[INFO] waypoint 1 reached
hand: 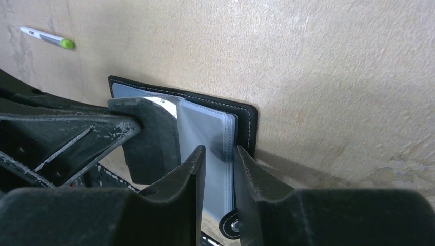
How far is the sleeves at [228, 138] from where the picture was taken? 14.7 centimetres, roughly.
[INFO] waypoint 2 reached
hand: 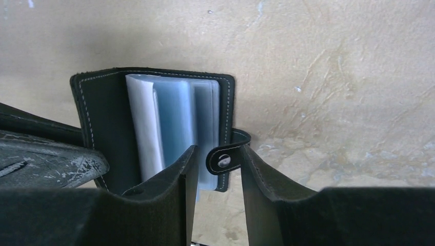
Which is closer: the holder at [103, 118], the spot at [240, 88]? Closer: the holder at [103, 118]
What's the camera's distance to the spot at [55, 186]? It's roughly 11.2 centimetres from the lens.
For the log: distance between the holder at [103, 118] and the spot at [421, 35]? That's roughly 19.4 centimetres.
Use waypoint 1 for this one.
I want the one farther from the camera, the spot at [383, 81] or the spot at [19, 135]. The spot at [19, 135] is the farther one.
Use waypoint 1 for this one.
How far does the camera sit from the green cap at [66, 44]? 23.5 centimetres.
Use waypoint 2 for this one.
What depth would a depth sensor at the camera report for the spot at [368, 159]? The camera is 16.0 centimetres from the spot at [368, 159].
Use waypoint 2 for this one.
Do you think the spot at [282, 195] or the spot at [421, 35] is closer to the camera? Should be the spot at [282, 195].
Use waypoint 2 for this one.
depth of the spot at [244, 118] Maybe 17.1 centimetres.
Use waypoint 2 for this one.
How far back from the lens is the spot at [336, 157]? I'd estimate 16.5 centimetres.
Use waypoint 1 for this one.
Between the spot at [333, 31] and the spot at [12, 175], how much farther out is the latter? Estimated 6.2 centimetres.
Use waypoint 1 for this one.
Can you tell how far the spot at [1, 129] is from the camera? I'd say 15.0 centimetres.
